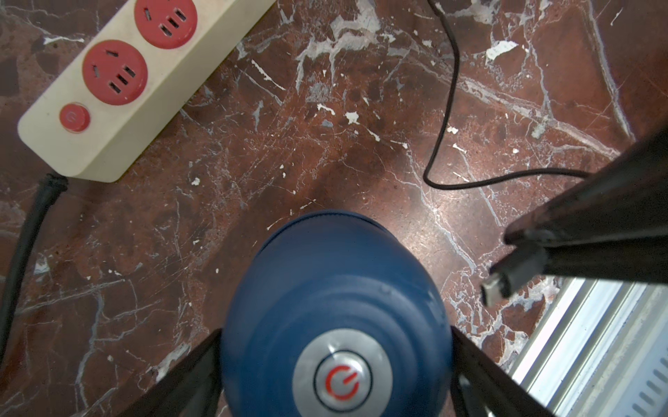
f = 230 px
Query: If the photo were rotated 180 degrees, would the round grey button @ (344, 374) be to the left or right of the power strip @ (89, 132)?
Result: left
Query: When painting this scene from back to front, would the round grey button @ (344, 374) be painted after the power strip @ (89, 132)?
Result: yes
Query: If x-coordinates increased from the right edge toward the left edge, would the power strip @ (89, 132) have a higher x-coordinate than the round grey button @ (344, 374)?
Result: yes
